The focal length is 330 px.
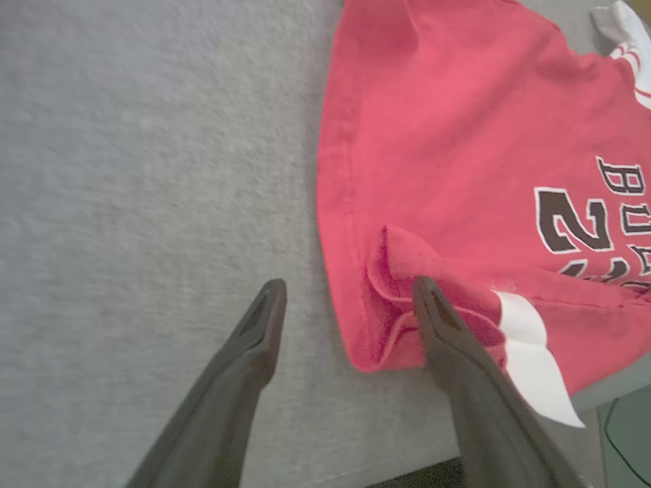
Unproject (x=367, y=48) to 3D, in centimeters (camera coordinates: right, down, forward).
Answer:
(1.9, -8.7, 14.8)

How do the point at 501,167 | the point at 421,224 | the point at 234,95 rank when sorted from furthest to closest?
the point at 501,167 > the point at 421,224 > the point at 234,95

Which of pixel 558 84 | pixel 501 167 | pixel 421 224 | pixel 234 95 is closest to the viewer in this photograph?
pixel 234 95

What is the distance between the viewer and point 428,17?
0.169 metres

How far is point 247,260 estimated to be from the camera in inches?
4.84

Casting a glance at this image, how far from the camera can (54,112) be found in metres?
0.104

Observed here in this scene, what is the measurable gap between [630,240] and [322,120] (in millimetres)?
251

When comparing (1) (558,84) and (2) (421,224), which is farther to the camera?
(1) (558,84)

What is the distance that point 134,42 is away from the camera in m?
0.116

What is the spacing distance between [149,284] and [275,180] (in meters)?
0.057

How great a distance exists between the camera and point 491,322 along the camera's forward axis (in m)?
0.124

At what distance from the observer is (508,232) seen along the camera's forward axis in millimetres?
175

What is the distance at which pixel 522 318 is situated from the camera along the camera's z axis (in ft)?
0.417

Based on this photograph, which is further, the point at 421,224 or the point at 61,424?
the point at 421,224

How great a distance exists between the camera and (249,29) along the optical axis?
133 mm

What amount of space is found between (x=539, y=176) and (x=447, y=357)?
0.555 feet

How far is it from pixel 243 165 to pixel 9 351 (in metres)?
0.090

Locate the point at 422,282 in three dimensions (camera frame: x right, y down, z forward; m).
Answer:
(0.030, 0.012, 0.100)

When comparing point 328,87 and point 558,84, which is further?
point 558,84

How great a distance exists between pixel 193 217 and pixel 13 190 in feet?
0.160

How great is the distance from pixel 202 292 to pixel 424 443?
0.128 m

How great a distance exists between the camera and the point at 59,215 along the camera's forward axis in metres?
0.102

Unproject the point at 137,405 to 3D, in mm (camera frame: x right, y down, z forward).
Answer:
(-61, 52, 108)
